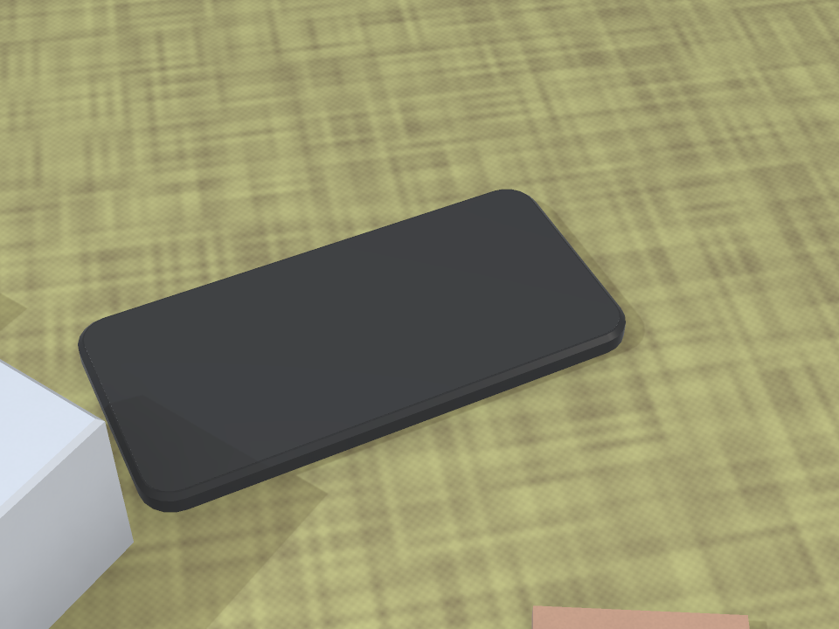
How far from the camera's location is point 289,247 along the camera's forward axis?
0.460m

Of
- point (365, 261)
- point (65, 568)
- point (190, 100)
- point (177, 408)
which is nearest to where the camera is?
point (65, 568)

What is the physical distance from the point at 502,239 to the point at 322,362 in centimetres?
7.4

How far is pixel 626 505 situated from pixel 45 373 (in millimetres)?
171

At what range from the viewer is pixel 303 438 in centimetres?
39.7

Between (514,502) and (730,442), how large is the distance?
65mm

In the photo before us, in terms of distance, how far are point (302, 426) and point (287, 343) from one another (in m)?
0.031

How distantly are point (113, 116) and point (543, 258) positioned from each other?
0.538ft

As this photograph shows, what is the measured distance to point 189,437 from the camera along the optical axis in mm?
397

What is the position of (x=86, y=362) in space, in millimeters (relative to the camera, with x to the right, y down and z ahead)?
(-96, 14, 417)

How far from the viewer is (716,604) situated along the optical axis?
371 millimetres

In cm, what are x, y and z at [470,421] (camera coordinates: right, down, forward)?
(1.4, 3.0, 41.2)

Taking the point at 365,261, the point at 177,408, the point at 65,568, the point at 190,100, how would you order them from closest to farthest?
1. the point at 65,568
2. the point at 177,408
3. the point at 365,261
4. the point at 190,100

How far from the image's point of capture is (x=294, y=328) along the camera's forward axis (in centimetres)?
42.5

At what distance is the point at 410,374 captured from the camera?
413 mm

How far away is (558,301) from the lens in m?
0.433

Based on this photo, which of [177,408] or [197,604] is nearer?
[197,604]

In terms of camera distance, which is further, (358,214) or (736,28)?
(736,28)

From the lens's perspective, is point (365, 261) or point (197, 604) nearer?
point (197, 604)

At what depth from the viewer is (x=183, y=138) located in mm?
497

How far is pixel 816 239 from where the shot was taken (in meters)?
0.464

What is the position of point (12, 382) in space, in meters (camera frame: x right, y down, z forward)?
(-0.098, 0.016, 0.352)

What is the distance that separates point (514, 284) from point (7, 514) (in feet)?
0.567
